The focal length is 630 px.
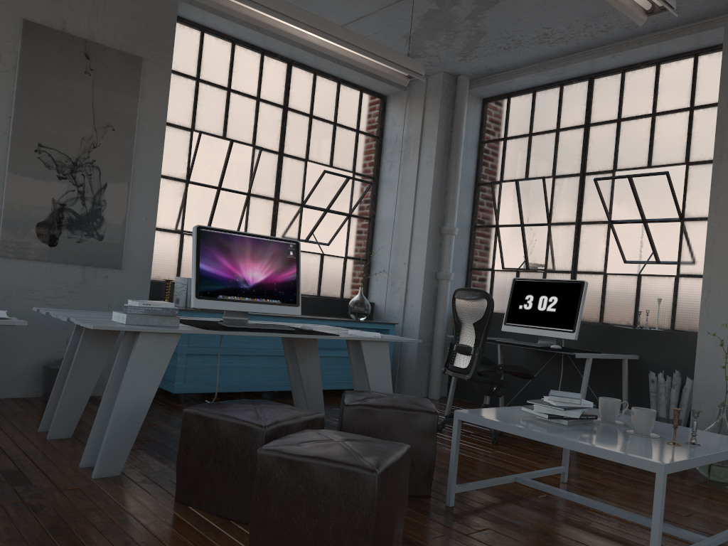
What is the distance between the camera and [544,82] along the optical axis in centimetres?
606

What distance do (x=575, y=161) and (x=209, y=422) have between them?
178 inches

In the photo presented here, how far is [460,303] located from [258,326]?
186 cm

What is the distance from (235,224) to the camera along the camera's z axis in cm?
595

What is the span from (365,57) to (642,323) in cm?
310

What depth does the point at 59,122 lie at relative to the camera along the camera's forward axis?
4.51 meters

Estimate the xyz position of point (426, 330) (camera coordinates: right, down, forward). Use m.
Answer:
(0.63, 0.40, 6.33)

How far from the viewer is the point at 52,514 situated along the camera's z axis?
93.6 inches

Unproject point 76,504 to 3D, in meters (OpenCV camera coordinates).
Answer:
(-1.15, 0.85, 2.51)

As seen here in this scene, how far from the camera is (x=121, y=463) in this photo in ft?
9.61

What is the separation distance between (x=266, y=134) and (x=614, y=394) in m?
3.89

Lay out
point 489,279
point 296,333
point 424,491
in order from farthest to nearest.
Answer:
point 489,279
point 296,333
point 424,491

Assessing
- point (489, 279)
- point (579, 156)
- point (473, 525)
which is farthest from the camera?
point (489, 279)

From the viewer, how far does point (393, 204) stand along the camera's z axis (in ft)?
22.0

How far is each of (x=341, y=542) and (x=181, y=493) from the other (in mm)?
931

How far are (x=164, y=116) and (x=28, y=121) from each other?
1008 millimetres

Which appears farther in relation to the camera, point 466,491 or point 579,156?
point 579,156

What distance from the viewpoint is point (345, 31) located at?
4172 millimetres

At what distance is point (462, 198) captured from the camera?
6.57m

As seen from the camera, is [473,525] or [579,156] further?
[579,156]

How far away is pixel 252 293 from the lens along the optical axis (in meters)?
3.74

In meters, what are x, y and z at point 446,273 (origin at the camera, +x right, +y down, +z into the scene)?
(0.82, -0.17, 6.27)

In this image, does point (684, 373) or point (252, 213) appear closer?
point (684, 373)
